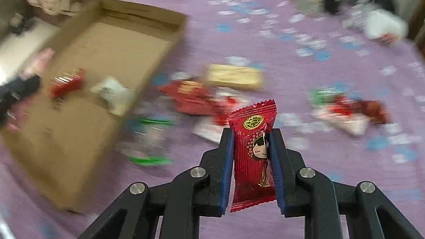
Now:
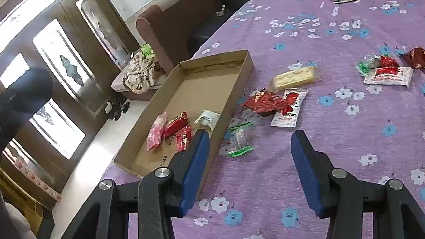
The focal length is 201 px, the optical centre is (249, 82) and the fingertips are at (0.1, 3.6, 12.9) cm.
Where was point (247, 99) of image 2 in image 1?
[168, 82]
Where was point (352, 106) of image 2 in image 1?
[296, 138]
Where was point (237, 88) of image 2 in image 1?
[159, 60]
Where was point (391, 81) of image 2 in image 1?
[343, 124]
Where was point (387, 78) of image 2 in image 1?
[340, 120]
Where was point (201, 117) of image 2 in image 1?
[104, 87]
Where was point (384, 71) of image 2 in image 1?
[338, 111]
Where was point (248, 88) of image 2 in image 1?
[171, 65]
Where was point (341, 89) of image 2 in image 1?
[287, 114]
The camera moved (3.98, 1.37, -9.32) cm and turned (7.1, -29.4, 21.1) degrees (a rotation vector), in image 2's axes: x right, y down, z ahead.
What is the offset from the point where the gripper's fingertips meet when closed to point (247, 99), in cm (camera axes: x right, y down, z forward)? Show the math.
Match in image 1: (168, 82)
Lens distortion: too large to triangulate
Estimated depth ≈ 36.0 cm
Right of the camera ≈ -0.3 cm
Down from the camera ≈ 3.2 cm
From the fingertips = (right, down, depth) - fingertips = (-0.3, 3.2, 36.0) - (0.1, 3.6, 12.9) = (-0.4, -0.4, 23.1) cm
Between the fingers? no
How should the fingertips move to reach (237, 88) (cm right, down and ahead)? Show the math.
Match in image 1: (159, 60)
Lens distortion: too large to triangulate
Estimated depth ≈ 35.7 cm
Right of the camera ≈ -2.0 cm
Down from the camera ≈ 1.2 cm
From the fingertips = (right, down, depth) - fingertips = (-2.0, 1.2, 35.7) - (0.1, 3.6, 12.9) = (-2.1, -2.4, 22.8) cm
Between the fingers? no
